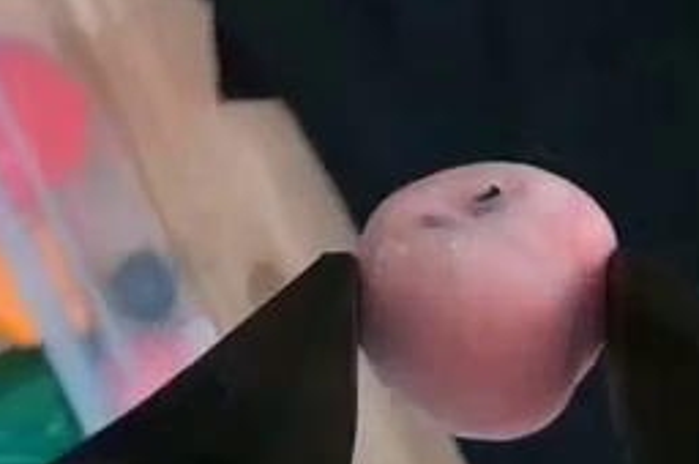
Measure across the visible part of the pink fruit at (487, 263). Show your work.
Actual span ≈ 3.3 cm
Endpoints: (487, 165), (487, 438)
Apparent span = 438 - 165 = 273 px
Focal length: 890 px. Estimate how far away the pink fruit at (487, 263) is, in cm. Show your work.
Distance from the camera = focal length · actual span / apparent span = 890 · 3.3 / 273 = 10.8 cm
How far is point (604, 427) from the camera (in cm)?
27.7
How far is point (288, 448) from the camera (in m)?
0.068
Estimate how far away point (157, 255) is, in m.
0.310
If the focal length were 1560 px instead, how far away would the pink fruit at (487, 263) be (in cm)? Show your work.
Distance from the camera = focal length · actual span / apparent span = 1560 · 3.3 / 273 = 18.9 cm
